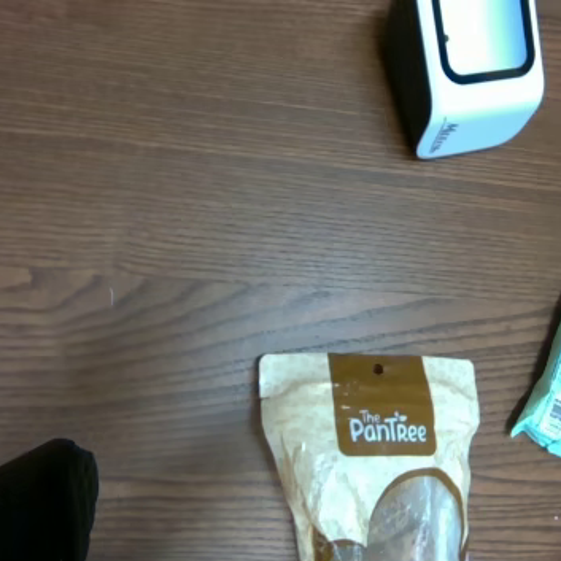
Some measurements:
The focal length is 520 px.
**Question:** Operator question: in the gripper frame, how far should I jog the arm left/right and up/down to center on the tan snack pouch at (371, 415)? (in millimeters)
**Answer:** You'd move 22 millimeters to the right and 137 millimeters down.

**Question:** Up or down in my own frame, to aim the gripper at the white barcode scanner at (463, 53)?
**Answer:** Move the gripper up.

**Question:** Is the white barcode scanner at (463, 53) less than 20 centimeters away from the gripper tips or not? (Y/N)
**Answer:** N.

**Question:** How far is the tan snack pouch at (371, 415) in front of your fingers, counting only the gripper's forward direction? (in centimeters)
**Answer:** 17.8 centimeters along the approach axis.

